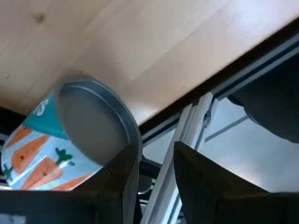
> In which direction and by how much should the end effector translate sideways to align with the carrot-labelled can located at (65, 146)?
4.8 cm to the left
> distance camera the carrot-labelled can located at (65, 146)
10.7 cm
